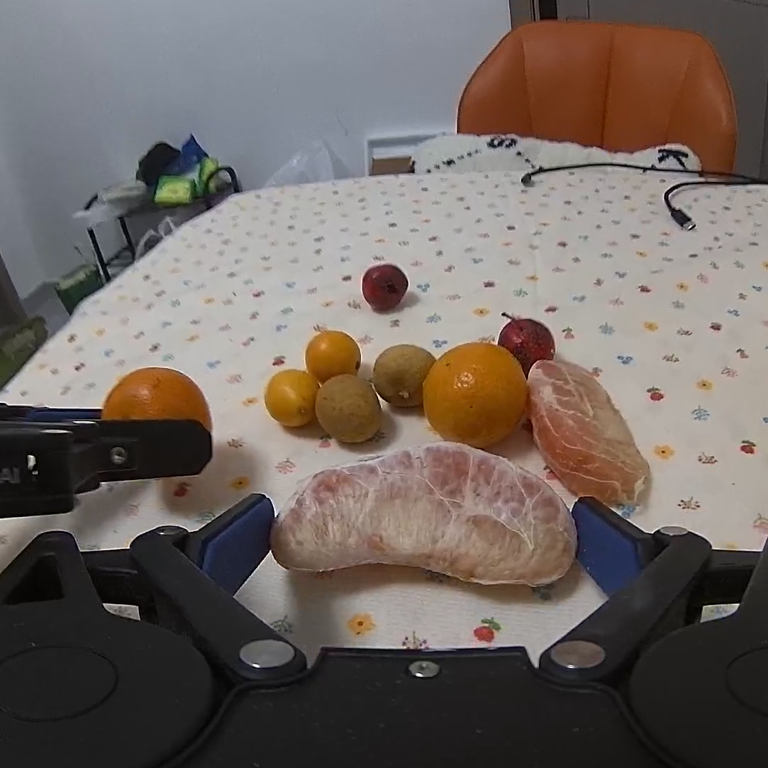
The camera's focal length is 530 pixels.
### Does dragging the peeled pomelo segment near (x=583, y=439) leftward take it away from the middle of the image?
A. no
B. yes
A

### A person stands opposite the camera, facing it. Is 'reach right from the peeled pomelo segment' the right advice for getting the matte brownish-yellow round fruit near (x=347, y=407)?
A. yes
B. no
A

### Would the smooth red fruit near (x=382, y=285) lead if the peeled pomelo segment and the smooth red fruit near (x=382, y=285) got reeled in toward the camera together?
A. yes
B. no
B

### Would a camera move just long enough to touch the smooth red fruit near (x=382, y=285) be too short to touch the peeled pomelo segment?
A. yes
B. no
B

